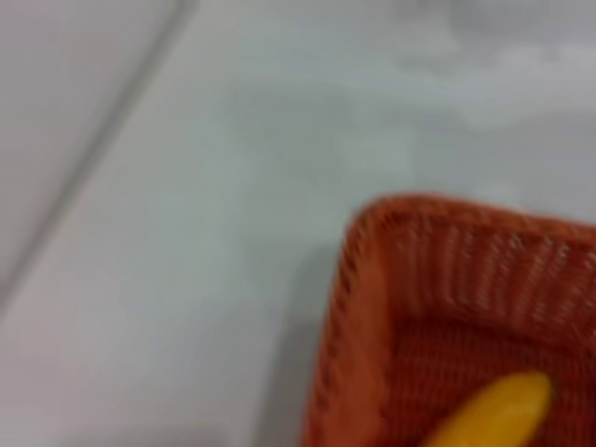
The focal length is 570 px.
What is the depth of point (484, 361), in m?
0.372
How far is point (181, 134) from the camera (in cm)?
48.7
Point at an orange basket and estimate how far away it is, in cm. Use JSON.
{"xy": [456, 295], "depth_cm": 37.3}
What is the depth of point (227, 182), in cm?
45.8
